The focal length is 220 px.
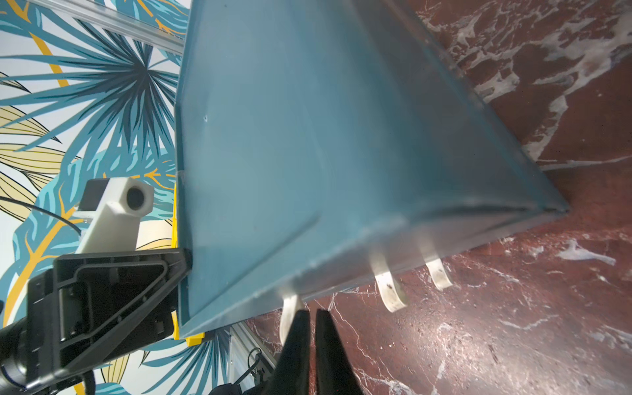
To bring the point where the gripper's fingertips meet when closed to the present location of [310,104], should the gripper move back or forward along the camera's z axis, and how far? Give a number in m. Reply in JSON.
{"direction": "back", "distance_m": 0.040}

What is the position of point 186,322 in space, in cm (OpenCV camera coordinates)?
(-8.7, 8.3, 15.5)

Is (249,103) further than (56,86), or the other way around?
(56,86)

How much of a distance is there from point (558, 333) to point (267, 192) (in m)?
0.24

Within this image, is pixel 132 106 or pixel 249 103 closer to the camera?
pixel 249 103

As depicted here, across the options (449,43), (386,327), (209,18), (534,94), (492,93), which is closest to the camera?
(209,18)

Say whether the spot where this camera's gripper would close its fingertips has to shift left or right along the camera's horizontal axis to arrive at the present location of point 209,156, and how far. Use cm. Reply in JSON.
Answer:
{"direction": "left", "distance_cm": 6.6}

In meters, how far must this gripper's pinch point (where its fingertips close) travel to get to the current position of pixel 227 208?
0.06

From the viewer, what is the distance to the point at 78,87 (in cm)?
51.6

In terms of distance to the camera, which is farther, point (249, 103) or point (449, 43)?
point (449, 43)

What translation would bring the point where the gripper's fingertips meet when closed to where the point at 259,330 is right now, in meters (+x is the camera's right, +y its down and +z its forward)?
(-0.131, 0.270, 0.466)

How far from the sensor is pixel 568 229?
164 millimetres

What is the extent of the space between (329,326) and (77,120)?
72.9 cm

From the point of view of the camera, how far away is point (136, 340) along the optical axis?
0.17 metres

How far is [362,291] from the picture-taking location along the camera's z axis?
1.023 feet

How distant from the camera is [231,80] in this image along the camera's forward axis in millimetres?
107

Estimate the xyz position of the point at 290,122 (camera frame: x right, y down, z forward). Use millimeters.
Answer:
(-6, -19, 63)

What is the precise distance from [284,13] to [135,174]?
678 millimetres

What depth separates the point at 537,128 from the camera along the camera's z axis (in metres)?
0.18

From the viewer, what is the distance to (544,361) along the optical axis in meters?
0.17

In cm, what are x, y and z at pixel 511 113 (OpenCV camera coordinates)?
(17.5, -6.6, 19.3)

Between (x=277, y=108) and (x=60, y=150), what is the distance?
70.0cm

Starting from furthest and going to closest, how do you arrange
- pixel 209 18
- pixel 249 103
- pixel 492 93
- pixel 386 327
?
pixel 386 327, pixel 492 93, pixel 209 18, pixel 249 103

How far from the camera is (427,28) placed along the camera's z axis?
10.00 inches

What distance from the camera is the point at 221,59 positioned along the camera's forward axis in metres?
0.12

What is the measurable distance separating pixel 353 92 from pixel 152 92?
74.7 centimetres

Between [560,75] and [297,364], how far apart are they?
260 mm
